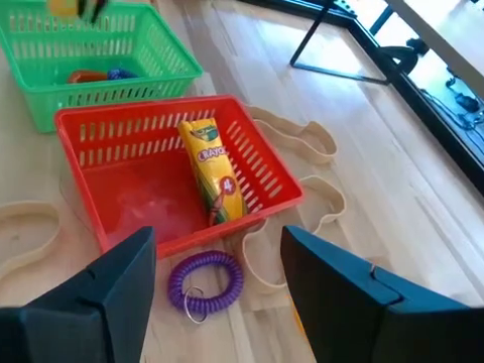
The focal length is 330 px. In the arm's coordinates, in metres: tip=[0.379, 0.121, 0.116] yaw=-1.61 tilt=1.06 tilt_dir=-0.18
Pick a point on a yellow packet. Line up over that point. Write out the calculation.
Yellow packet: at (213, 174)
Spot straight below the gripper: (159, 333)
Error right in the picture ≈ 0.029 m
Error up in the picture ≈ 0.109 m
Picture right, in the arm's axes = (cos(yaw), sin(yaw)) = (cos(-1.61), sin(-1.61)) = (-0.039, -0.999)
Picture up, in the arm's axes = (-sin(yaw), cos(yaw)) = (0.999, -0.039)
Move = error right × picture right + error up × picture up = 0.029 × (-0.039, -0.999) + 0.109 × (0.999, -0.039) = (0.108, -0.033) m
Target = tip + move = (0.379, 0.121) + (0.108, -0.033) = (0.487, 0.088) m
Distance to move = √(0.108² + (-0.033)²) = 0.113 m
Lined up already (within 0.02 m)? 0.113 ≥ 0.02, so no
